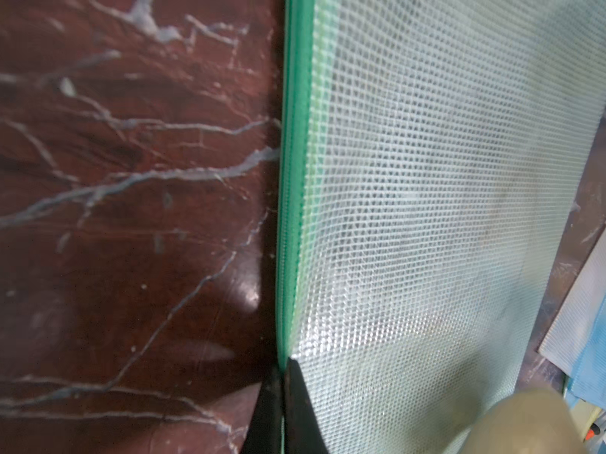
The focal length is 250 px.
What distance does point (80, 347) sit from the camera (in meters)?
0.064

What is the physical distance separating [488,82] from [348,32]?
70 millimetres

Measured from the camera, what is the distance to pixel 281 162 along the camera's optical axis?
81 mm

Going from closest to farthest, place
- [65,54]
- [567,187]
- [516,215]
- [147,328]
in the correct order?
[65,54] → [147,328] → [516,215] → [567,187]

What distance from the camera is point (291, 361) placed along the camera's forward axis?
0.091m

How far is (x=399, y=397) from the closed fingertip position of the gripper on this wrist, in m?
0.079

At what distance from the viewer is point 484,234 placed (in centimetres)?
13.8

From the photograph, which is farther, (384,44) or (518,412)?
(518,412)

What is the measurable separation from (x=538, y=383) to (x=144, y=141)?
373mm

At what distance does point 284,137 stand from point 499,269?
14.9 centimetres

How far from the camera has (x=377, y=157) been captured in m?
0.092

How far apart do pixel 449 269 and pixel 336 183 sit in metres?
0.078

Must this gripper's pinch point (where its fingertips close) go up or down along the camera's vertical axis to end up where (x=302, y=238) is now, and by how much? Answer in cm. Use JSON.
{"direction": "up", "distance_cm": 4.6}

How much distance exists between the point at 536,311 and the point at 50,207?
0.299m

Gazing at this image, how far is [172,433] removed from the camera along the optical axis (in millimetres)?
83

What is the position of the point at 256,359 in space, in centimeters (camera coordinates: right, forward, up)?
(-1.8, 9.4, -4.6)

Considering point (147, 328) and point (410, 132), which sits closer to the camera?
point (147, 328)

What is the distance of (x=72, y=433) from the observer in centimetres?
6.8

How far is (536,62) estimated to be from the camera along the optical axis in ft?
0.408

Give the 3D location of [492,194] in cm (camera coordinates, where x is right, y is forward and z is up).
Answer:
(9.2, 13.3, 1.5)

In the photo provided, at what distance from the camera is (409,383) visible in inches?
5.46

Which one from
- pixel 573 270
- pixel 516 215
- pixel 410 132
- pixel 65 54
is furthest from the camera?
pixel 573 270

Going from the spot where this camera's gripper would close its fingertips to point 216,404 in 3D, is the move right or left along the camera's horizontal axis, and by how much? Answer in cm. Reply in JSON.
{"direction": "left", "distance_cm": 2.3}

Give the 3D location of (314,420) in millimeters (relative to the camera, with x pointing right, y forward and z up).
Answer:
(3, 67, -48)

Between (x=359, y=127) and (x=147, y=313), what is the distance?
0.086 m

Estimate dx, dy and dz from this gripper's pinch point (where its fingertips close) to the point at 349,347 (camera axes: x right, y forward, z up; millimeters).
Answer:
(28, 19, 0)

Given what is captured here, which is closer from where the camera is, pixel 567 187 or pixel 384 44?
pixel 384 44
